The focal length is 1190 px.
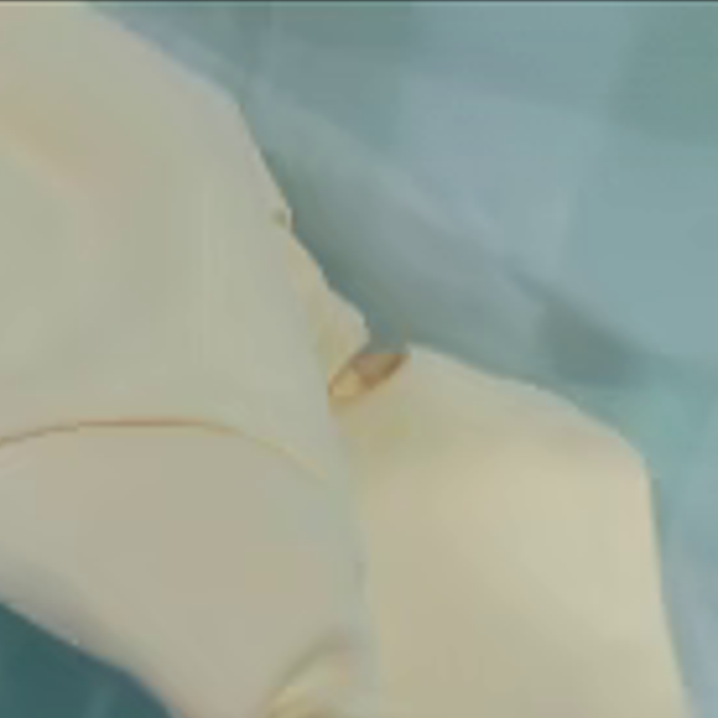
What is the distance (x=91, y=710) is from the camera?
0.309 m

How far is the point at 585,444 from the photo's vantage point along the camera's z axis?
26.5cm

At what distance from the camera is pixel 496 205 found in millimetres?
269

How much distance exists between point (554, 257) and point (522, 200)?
14 millimetres

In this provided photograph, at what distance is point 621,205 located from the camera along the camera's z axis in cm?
26.4

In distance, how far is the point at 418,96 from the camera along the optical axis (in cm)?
26.8

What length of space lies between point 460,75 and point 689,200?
55 millimetres

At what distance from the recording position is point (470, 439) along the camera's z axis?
255 mm

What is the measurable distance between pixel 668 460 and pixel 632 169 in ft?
0.208

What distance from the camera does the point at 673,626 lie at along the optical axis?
277 mm

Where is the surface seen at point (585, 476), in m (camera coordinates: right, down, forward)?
(0.049, 0.025, 0.262)

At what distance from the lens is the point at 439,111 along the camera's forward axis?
0.879 ft

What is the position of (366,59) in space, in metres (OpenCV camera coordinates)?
(0.001, -0.064, 0.269)

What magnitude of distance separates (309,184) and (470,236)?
38 mm

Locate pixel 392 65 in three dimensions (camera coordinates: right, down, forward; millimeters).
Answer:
(7, -63, 268)

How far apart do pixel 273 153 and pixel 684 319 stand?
3.83 inches

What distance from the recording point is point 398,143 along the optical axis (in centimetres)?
27.1

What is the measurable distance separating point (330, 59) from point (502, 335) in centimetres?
7.1
